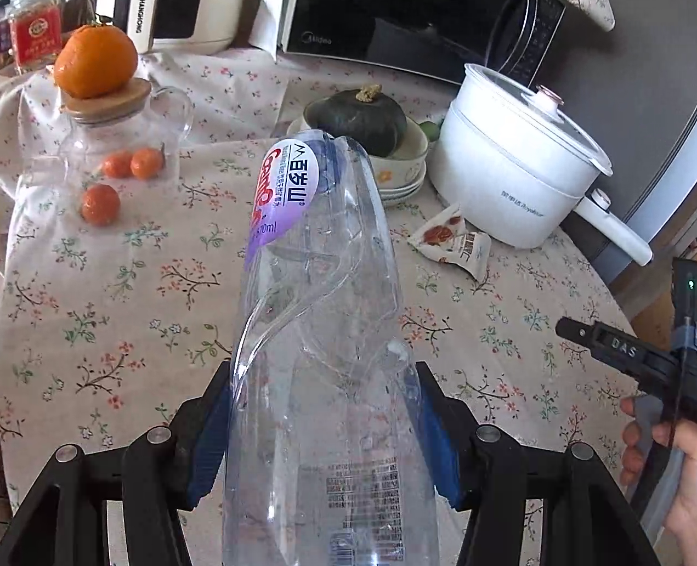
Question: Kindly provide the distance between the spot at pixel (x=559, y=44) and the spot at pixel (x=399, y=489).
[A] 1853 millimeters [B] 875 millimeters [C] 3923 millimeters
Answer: B

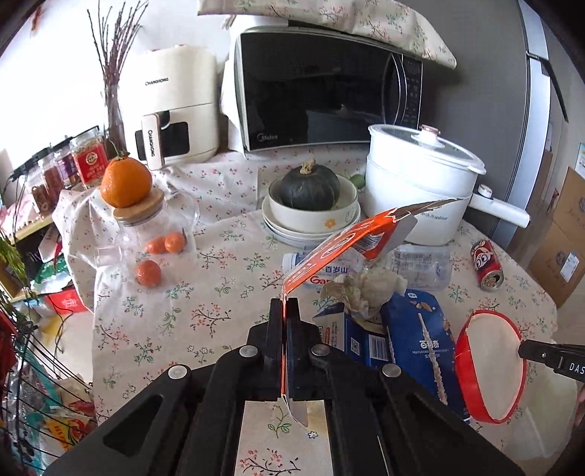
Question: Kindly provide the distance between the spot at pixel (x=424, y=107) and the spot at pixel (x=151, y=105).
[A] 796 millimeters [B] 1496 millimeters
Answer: A

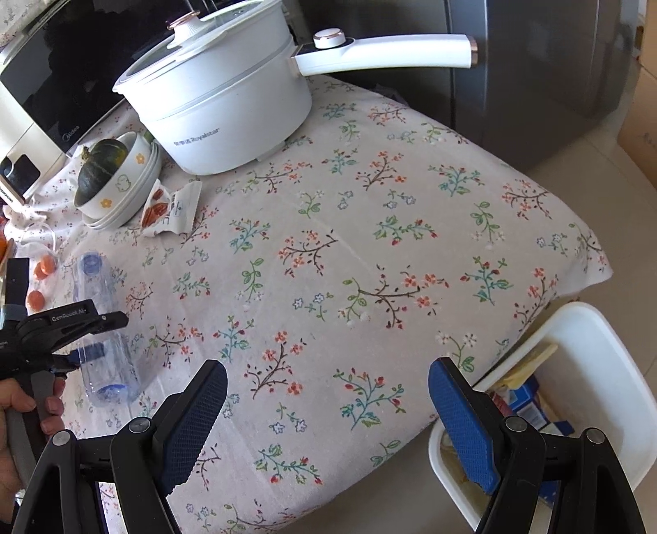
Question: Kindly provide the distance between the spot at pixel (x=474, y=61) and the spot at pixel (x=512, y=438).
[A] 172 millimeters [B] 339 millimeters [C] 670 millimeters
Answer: B

